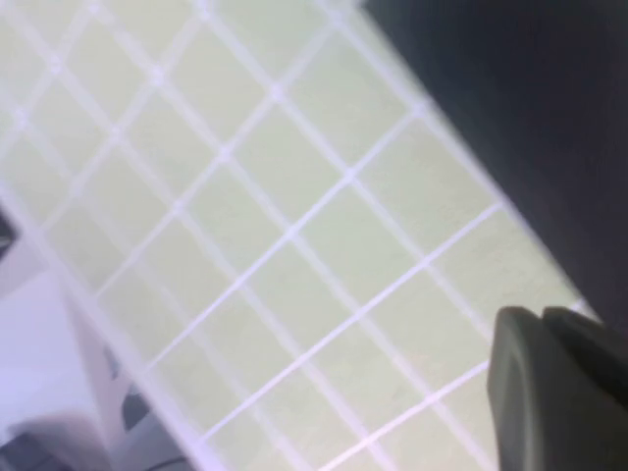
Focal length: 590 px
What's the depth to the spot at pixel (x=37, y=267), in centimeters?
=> I'd estimate 34.9cm.
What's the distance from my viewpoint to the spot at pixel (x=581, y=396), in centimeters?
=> Approximately 7.9cm.
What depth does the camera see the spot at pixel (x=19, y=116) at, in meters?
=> 0.325m from the camera.
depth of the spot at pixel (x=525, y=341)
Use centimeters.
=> Roughly 9.8cm from the viewpoint.
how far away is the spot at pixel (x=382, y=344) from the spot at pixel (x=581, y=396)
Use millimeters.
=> My estimate is 185mm.
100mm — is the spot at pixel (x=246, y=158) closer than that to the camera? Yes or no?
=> No.
